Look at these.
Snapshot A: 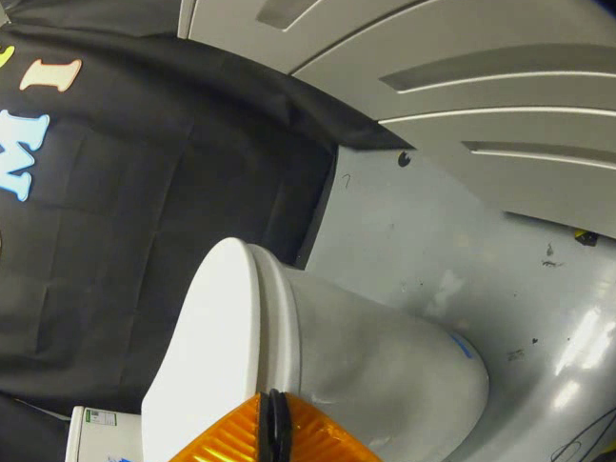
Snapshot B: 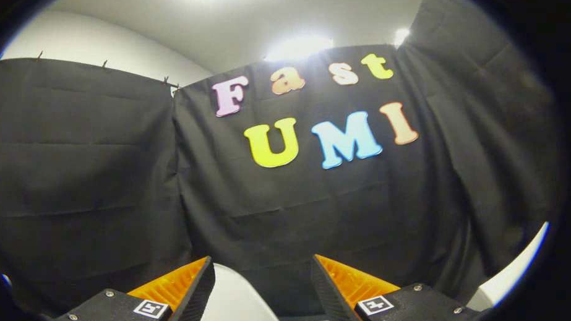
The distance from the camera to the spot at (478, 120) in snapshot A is 0.22 metres.
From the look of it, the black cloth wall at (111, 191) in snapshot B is 0.71 metres from the camera.
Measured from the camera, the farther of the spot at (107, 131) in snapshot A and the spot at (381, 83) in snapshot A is the spot at (107, 131) in snapshot A.
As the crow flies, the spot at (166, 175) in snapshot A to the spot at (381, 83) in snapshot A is 0.88 metres.
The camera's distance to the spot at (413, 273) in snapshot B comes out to 0.83 metres.
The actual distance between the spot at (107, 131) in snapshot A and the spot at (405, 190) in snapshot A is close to 0.97 metres.
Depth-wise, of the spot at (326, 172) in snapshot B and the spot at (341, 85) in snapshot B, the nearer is the spot at (326, 172) in snapshot B.
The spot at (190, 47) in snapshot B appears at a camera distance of 2.55 metres.
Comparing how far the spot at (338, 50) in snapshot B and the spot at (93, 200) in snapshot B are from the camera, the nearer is the spot at (93, 200) in snapshot B.
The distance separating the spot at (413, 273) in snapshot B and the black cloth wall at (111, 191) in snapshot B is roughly 1.73 metres.
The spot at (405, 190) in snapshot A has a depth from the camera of 0.73 metres.
